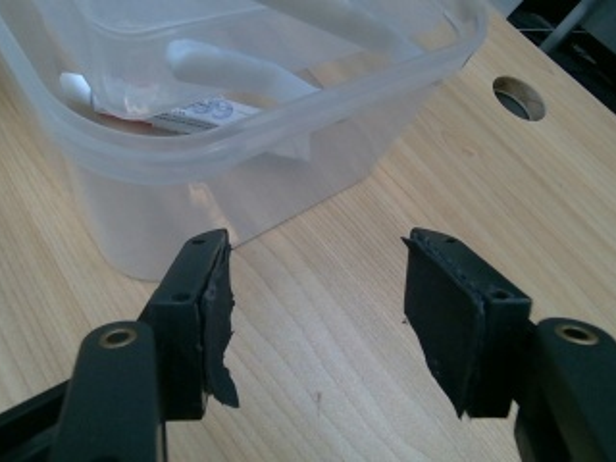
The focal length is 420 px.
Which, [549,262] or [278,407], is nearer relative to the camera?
[278,407]

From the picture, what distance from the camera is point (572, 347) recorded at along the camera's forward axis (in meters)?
0.064

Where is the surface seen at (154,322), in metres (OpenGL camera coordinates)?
(-0.026, -0.015, -0.069)

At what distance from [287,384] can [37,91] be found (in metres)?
0.147

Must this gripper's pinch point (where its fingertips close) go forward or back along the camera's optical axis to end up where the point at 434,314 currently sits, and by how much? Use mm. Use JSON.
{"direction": "back", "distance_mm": 24}

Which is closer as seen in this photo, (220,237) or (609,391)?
(609,391)

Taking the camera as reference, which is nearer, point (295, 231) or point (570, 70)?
point (295, 231)

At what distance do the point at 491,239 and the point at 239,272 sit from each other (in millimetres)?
161

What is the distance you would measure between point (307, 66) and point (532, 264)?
0.645 feet

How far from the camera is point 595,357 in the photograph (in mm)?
63

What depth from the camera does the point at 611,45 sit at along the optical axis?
1375 mm

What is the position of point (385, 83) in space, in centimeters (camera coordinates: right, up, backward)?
(3.1, 5.8, -16.7)

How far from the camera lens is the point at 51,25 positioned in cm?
23.3

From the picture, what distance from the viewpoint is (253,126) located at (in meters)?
0.129

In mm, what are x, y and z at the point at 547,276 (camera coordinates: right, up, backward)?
(148, -28, -266)

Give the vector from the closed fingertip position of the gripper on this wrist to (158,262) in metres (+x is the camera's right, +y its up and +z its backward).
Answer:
(-0.067, -0.007, -0.065)

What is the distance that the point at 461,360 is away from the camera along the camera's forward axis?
0.255 feet

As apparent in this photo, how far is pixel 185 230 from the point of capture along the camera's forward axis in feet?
0.541

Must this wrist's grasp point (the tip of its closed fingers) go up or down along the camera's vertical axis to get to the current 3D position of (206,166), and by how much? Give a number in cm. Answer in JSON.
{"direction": "up", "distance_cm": 2.6}

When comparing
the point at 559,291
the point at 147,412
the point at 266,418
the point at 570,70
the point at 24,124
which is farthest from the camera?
the point at 570,70

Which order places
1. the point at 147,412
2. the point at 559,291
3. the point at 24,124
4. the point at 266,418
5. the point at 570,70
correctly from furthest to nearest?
the point at 570,70
the point at 559,291
the point at 24,124
the point at 266,418
the point at 147,412

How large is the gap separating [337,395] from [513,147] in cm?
23.4

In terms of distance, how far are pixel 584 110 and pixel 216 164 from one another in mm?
374

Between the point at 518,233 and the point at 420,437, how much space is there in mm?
150

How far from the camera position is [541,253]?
0.901 feet

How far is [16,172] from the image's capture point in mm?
194

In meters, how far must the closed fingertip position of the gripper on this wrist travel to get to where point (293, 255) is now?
0.107
